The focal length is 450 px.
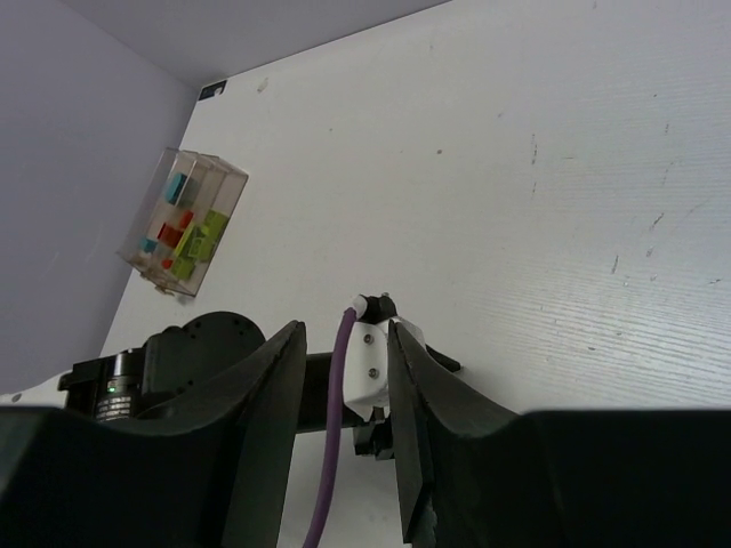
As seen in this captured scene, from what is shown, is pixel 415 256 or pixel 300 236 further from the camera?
pixel 300 236

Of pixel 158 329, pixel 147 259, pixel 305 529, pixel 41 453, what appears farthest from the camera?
pixel 147 259

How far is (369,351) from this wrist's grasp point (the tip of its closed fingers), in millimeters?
106

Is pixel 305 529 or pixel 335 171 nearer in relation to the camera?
pixel 305 529

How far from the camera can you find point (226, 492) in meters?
0.067

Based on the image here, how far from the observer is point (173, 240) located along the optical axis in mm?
786

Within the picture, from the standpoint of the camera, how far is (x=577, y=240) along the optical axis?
1.223 ft

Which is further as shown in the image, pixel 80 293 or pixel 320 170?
pixel 80 293

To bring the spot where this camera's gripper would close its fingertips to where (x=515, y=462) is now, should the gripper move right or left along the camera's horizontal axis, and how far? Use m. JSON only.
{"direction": "right", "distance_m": 0.019}

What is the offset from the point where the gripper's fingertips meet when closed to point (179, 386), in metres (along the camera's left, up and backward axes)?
(0.093, -0.040, -0.088)

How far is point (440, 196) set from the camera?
1.572 feet

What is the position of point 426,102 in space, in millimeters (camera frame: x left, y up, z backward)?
(-73, 215, -536)

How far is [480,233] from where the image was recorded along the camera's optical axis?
434 millimetres

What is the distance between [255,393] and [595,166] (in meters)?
0.387

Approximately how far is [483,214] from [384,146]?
18.4cm

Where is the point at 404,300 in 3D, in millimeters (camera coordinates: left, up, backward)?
(-41, -21, -467)

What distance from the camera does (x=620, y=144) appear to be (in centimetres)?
37.4

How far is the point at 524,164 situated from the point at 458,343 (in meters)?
0.182

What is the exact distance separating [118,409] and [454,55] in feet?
1.657

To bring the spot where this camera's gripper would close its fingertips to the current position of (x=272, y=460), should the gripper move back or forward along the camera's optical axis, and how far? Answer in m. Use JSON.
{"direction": "back", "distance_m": 0.052}

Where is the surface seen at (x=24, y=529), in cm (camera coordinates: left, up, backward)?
(2.5, -1.8, -3.2)

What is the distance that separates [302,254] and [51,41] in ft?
2.272

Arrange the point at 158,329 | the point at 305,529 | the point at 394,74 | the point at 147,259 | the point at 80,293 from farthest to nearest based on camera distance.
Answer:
1. the point at 80,293
2. the point at 147,259
3. the point at 158,329
4. the point at 394,74
5. the point at 305,529

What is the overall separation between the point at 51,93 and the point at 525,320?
950 mm

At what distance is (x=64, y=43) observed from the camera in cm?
84.6

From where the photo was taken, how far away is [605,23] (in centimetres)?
41.7

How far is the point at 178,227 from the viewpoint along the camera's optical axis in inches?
33.15
